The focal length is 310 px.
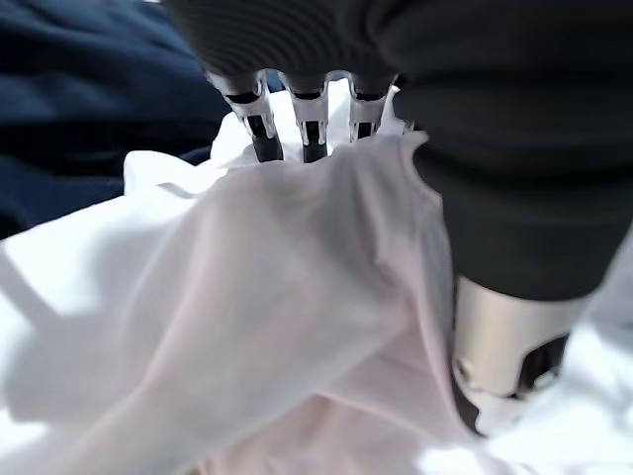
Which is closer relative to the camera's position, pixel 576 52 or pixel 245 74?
pixel 576 52

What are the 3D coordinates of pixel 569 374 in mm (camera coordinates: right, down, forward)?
(92, 45, 116)

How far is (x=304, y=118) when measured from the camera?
0.132 metres

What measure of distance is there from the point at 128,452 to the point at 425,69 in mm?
126

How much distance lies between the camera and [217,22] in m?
0.066

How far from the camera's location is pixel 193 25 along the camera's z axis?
0.068 metres

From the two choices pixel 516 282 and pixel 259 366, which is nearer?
pixel 516 282

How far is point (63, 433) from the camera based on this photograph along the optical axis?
0.104m

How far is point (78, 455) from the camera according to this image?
0.308ft

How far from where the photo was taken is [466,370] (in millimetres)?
86

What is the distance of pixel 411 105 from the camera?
0.058 meters

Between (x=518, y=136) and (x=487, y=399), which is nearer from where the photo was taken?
(x=518, y=136)

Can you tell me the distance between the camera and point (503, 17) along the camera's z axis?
0.041m

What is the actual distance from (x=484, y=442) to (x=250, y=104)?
0.146m

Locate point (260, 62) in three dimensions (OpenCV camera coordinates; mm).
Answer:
(-16, -49, 79)

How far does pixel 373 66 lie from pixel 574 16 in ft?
0.132

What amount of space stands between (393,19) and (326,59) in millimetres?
24
